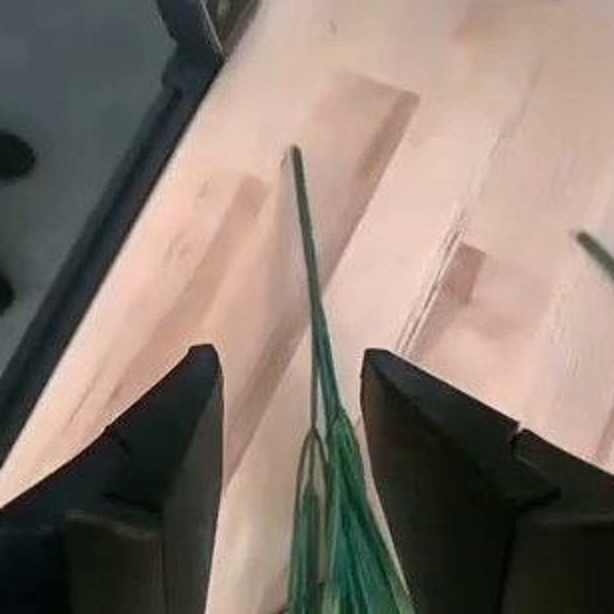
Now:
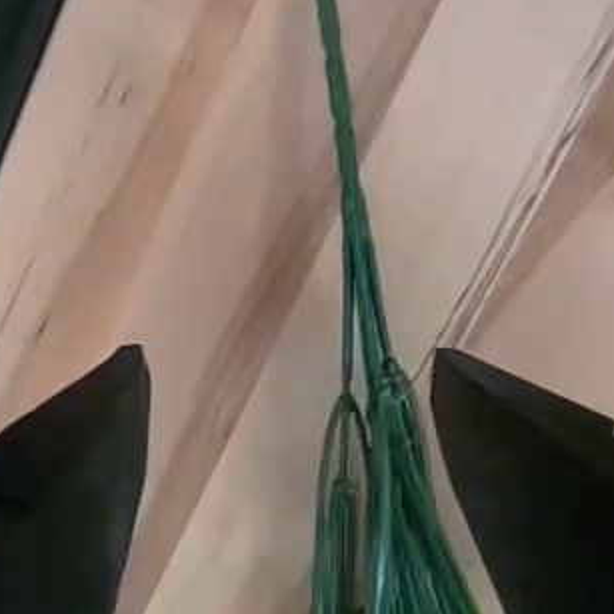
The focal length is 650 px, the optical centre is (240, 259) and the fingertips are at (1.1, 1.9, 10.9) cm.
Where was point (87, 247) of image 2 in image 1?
[152, 340]
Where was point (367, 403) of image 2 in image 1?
[325, 433]
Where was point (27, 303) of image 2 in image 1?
[106, 378]
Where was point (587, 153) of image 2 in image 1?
[446, 295]
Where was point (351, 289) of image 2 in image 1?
[316, 364]
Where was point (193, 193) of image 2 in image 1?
[221, 309]
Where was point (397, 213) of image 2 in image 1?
[342, 324]
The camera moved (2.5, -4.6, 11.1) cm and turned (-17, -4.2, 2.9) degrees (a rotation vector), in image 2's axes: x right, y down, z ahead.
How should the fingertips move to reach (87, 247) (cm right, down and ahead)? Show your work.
Same point in image 1: (152, 340)
Lens distortion: small
With the camera's turn undone = (152, 340) rotated by (17, 4.2, -2.9) degrees = (199, 149)
Shift in x = 199 - 87 = 112 px
Pixels from centre = 199 - 240 = -41 px
Depth = (focal length × move right - pixels from centre × move ahead) / shift = (650 × 2.5 - (-41) × 11.1) / 112 = (1625 - (-455.1)) / 112 = 2080.1 / 112 = 18.6 cm
Right of the camera = (x - centre x) × depth / focal length = (87 - 240) × 18.6 / 650 = -4.4 cm
Down from the camera = (y - centre y) × depth / focal length = (247 - 259) × 18.6 / 650 = -0.3 cm
From the fingertips = (right, down, depth) - fingertips = (-4.4, -0.3, 18.6) - (1.1, 1.9, 10.9) = (-5.5, -2.2, 7.7) cm
Is that point where the fingertips would close? no
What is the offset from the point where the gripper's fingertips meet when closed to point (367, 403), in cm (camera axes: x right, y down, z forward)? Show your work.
Same point in image 1: (325, 433)
Lens distortion: small
With the camera's turn undone = (325, 433) rotated by (17, 4.2, -2.9) degrees = (374, 231)
Shift in y = 231 - 403 = -172 px
Pixels from centre = 231 - 259 = -28 px
Depth = (focal length × move down - pixels from centre × move ahead) / shift = (650 × (-4.6) - (-28) × 11.1) / (-172) = (-2990 - (-310.8)) / (-172) = -2679.2 / (-172) = 15.6 cm
Right of the camera = (x - centre x) × depth / focal length = (367 - 240) × 15.6 / 650 = 3.0 cm
Down from the camera = (y - centre y) × depth / focal length = (403 - 259) × 15.6 / 650 = 3.5 cm
From the fingertips = (right, down, depth) - fingertips = (3.0, 3.5, 15.6) - (1.1, 1.9, 10.9) = (1.9, 1.6, 4.7) cm
Is that point where the fingertips would close? no
